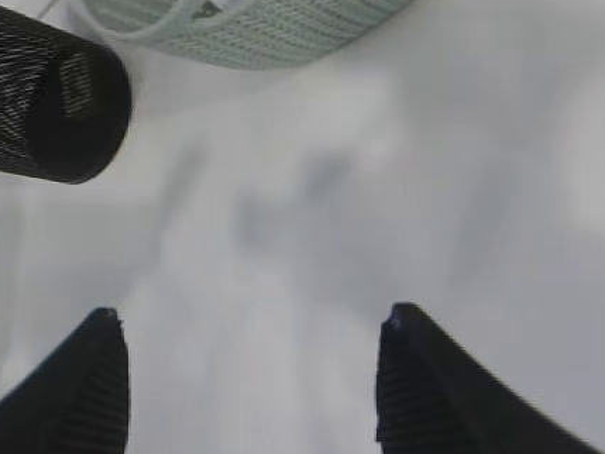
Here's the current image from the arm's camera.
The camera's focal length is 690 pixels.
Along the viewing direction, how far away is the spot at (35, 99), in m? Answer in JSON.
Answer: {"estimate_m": 0.307}
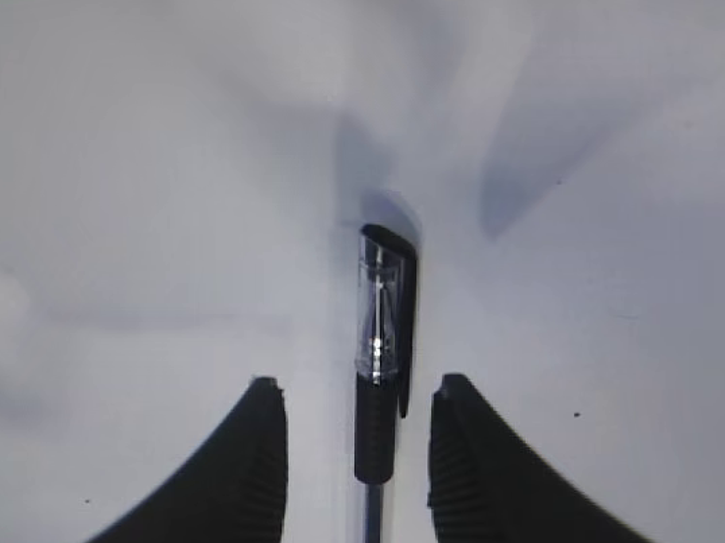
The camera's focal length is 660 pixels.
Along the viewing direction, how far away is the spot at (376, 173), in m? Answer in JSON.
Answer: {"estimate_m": 0.144}
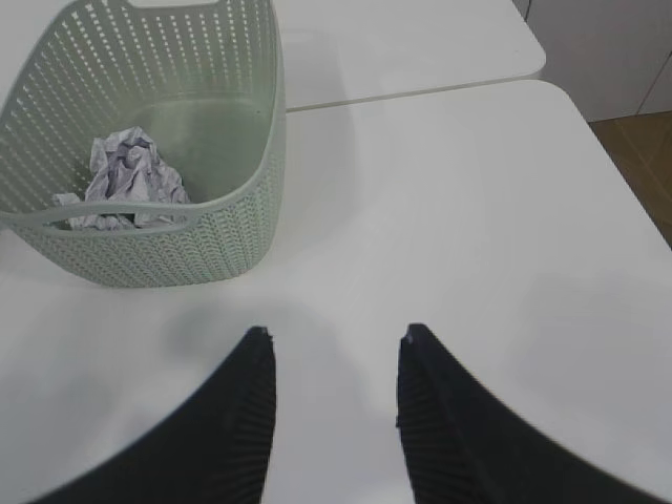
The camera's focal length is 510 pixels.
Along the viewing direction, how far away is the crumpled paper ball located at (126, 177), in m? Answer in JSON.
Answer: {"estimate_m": 0.325}
